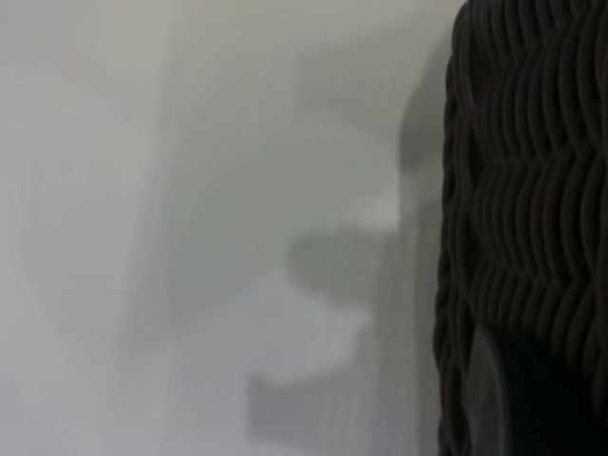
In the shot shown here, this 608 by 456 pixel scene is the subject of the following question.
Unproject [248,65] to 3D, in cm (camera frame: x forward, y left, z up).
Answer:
(27.2, 2.9, 7.9)

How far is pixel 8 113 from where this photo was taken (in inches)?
11.25

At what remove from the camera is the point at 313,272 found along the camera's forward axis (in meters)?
0.261

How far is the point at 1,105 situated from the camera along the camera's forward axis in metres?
0.286

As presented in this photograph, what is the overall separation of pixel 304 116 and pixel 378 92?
0.115 feet

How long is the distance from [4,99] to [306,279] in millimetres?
172

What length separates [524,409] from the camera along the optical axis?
9.3 centimetres

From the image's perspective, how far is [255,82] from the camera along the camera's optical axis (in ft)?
0.887

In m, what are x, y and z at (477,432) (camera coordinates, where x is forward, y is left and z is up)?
(0.119, -0.034, -0.040)

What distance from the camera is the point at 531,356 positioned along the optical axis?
0.111 meters

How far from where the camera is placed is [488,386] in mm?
109

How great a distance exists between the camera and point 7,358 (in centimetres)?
28.5

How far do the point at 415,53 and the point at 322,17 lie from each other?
0.046 metres

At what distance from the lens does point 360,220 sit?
0.258m

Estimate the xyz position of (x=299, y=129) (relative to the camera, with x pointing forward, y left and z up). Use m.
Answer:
(0.267, 0.005, 0.048)

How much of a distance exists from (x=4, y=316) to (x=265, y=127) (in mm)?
156
